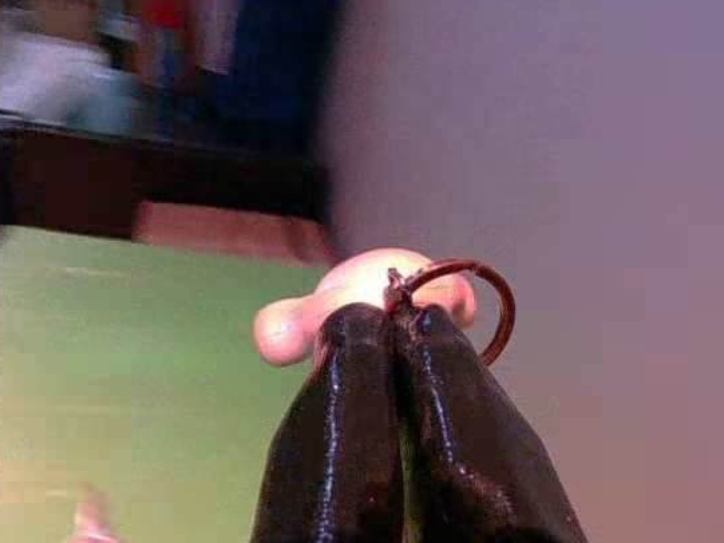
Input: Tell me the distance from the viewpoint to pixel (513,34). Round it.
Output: 50 cm
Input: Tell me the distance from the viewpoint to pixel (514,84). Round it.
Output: 49 cm
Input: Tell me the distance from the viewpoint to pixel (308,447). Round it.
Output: 6 cm
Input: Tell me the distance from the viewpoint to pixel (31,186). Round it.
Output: 86 cm
